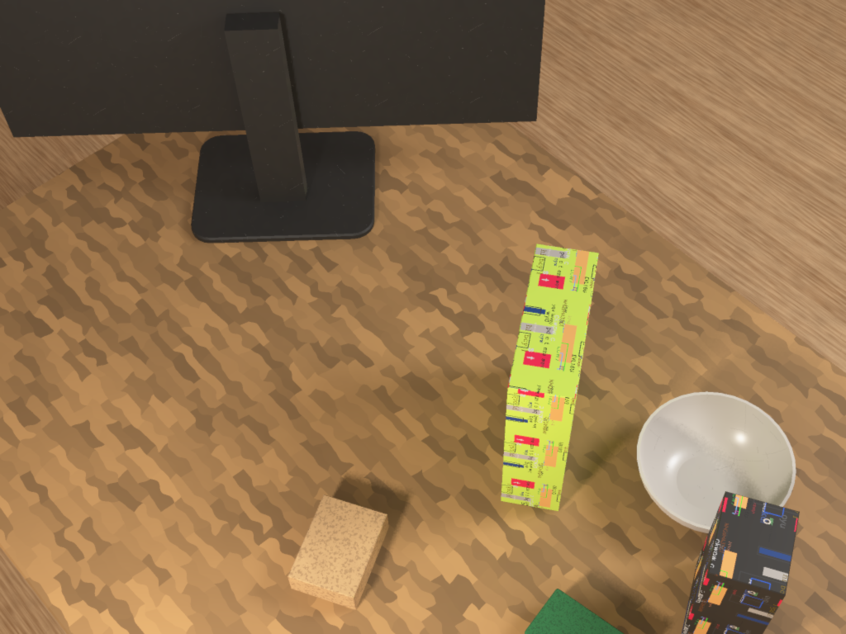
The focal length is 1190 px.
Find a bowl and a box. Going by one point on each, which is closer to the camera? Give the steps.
Bowl: at (712, 456), depth ~ 122.8 cm
Box: at (546, 376), depth ~ 103.5 cm
Comparison: 103.5 < 122.8
Closer to the camera: box
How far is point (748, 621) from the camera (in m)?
1.048
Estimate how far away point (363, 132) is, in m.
1.498
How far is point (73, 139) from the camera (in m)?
2.367
